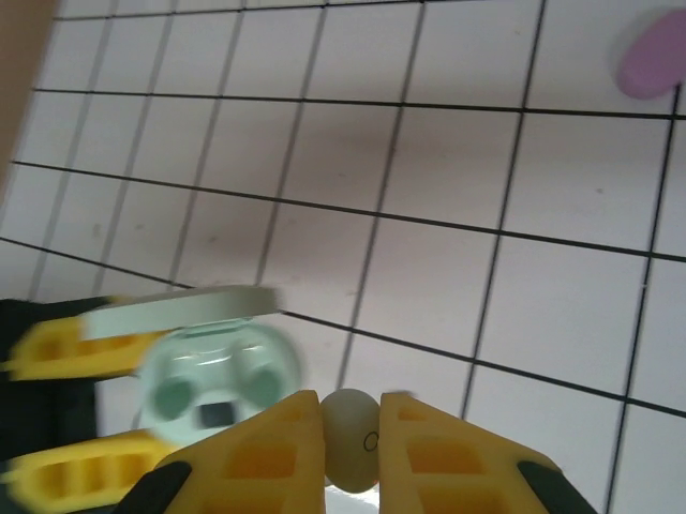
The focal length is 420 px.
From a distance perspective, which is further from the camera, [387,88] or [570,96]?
[387,88]

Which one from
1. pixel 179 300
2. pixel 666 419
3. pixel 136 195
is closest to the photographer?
pixel 179 300

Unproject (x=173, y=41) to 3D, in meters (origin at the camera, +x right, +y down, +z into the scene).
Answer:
(-0.194, -0.252, 0.480)

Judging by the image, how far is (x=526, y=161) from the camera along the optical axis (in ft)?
1.070

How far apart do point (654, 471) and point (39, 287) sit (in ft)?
2.008

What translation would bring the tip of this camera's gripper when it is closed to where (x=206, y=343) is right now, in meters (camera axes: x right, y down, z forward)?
(-0.049, -0.006, 0.054)

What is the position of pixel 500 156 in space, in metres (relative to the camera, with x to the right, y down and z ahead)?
(0.125, -0.083, 0.334)

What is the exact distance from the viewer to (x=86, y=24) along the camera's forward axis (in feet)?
1.771

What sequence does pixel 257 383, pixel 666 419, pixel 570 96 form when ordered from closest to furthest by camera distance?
pixel 257 383, pixel 666 419, pixel 570 96

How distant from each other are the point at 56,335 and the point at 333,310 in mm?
233

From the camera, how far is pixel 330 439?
86 millimetres

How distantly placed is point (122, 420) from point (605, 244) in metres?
0.460

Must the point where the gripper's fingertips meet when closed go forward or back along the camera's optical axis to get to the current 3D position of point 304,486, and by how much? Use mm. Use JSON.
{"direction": "back", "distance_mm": 36}

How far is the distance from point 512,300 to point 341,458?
0.262 m

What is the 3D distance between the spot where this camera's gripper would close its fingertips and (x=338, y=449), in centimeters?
0.8

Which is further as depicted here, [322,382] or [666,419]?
[322,382]

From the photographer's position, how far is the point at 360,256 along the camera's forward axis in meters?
0.362

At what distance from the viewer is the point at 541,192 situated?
0.319 meters

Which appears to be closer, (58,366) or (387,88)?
(58,366)

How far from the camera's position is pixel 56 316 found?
0.496 ft

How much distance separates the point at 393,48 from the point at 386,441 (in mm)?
385

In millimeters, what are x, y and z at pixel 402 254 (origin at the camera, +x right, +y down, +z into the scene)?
(49, -6, 349)

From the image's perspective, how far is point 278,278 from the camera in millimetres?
386

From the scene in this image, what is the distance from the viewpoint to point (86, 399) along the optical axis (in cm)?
18.0

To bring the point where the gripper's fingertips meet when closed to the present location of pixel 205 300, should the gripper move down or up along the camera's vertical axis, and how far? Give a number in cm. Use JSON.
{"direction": "up", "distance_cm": 2.4}

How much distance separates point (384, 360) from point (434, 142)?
18.5cm

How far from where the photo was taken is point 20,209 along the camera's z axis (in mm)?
529
